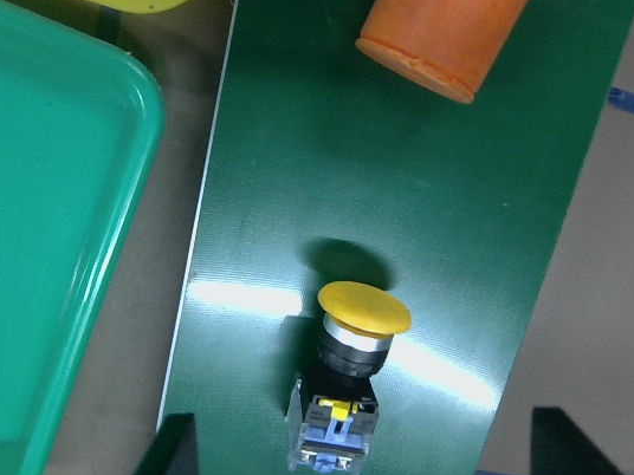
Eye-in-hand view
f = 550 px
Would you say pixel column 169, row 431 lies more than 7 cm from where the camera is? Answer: Yep
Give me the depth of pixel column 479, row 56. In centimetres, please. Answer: 17.9 cm
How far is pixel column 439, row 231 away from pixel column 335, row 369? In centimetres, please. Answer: 7.1 cm
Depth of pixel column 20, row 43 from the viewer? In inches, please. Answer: 9.5 in
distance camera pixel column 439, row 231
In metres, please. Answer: 0.229 m
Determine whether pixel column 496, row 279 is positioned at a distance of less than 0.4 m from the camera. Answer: Yep
